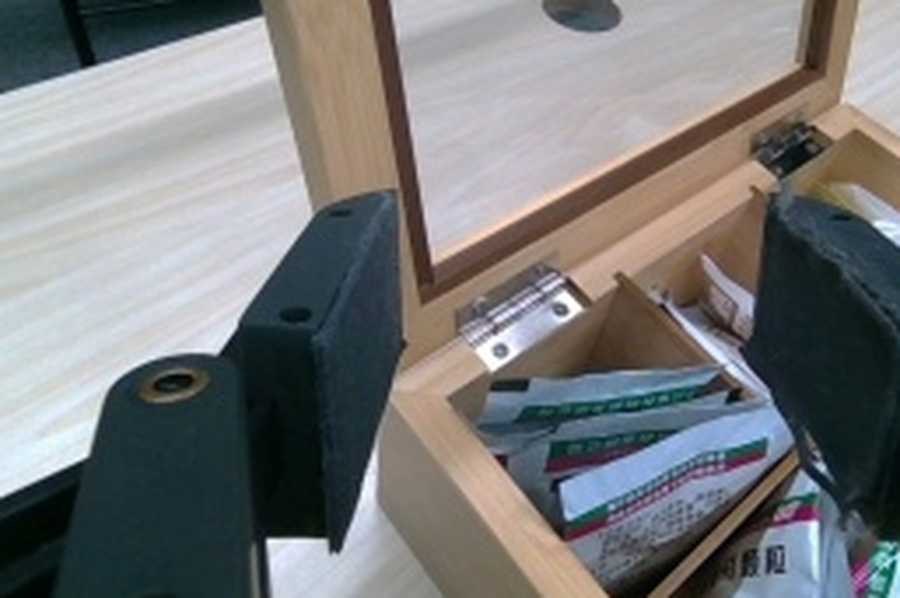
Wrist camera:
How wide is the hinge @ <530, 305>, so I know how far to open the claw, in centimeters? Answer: Approx. 2 centimeters.
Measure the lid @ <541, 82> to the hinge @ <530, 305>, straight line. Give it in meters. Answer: Approx. 0.06 meters.
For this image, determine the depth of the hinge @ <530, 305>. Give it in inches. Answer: Approx. 9 inches.
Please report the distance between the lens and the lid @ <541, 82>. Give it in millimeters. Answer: Approx. 205 millimeters.
